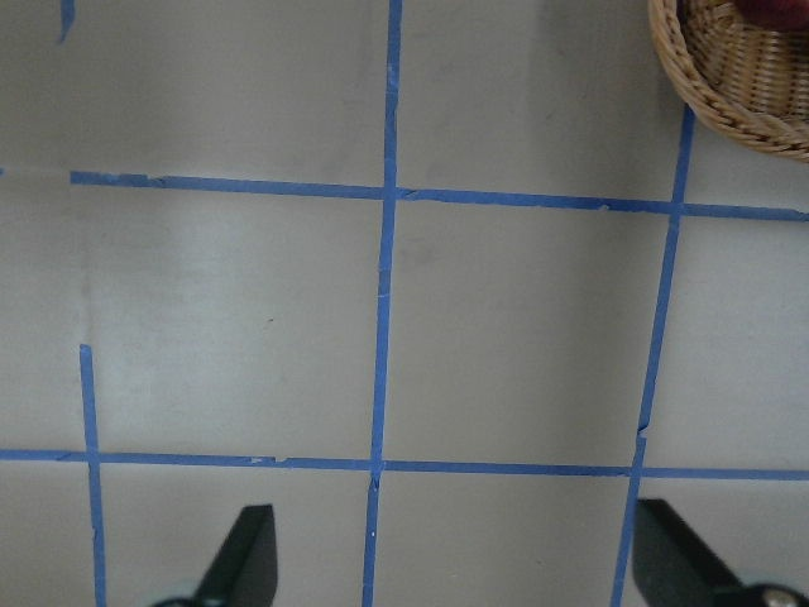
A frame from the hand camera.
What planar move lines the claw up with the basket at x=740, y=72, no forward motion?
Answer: right: 0.241 metres; up: 0.205 metres
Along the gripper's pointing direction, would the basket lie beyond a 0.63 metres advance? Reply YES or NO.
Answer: NO
